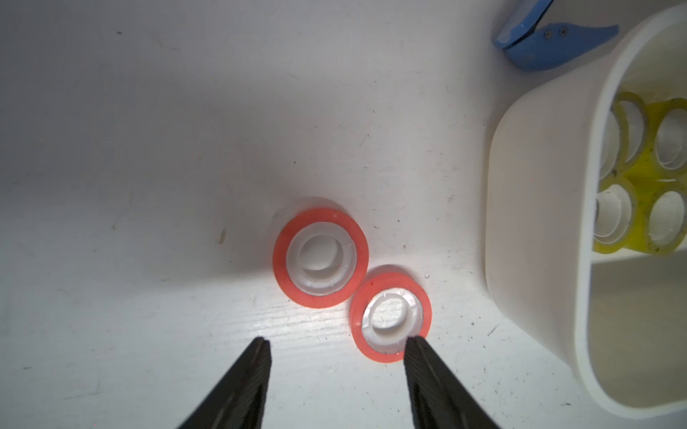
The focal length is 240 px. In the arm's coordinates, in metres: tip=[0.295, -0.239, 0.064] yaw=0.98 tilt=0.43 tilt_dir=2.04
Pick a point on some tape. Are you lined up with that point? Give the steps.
Tape: at (320, 256)
Going straight down, the gripper lands at: (323, 296)
Offset right in the picture ≈ 0.000 m
Offset up in the picture ≈ 0.020 m
Picture right, in the arm's axes = (cos(yaw), sin(yaw)) = (cos(0.98), sin(0.98)) = (0.557, 0.830)
Picture up, in the arm's axes = (-sin(yaw), cos(yaw)) = (-0.830, 0.557)
Move = offset right × picture right + offset up × picture up = 0.000 × (0.557, 0.830) + 0.020 × (-0.830, 0.557) = (-0.017, 0.011) m
Target = tip + move = (0.295, -0.239) + (-0.017, 0.011) = (0.278, -0.228) m
Length of the move = √((-0.017)² + 0.011²) = 0.02025 m
Lined up (within 0.02 m)? 0.02025 ≥ 0.02, so no
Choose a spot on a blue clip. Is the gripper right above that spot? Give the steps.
Blue clip: at (537, 49)
Going straight down, the gripper lands at: (323, 296)
Offset right in the picture ≈ 0.120 m
Offset up in the picture ≈ 0.130 m
Picture right, in the arm's axes = (cos(yaw), sin(yaw)) = (cos(0.98), sin(0.98)) = (0.557, 0.830)
Picture up, in the arm's axes = (-sin(yaw), cos(yaw)) = (-0.830, 0.557)
Move = offset right × picture right + offset up × picture up = 0.120 × (0.557, 0.830) + 0.130 × (-0.830, 0.557) = (-0.041, 0.172) m
Target = tip + move = (0.295, -0.239) + (-0.041, 0.172) = (0.254, -0.067) m
Length of the move = √((-0.041)² + 0.172²) = 0.177 m
Lined up (within 0.02 m)? 0.177 ≥ 0.02, so no
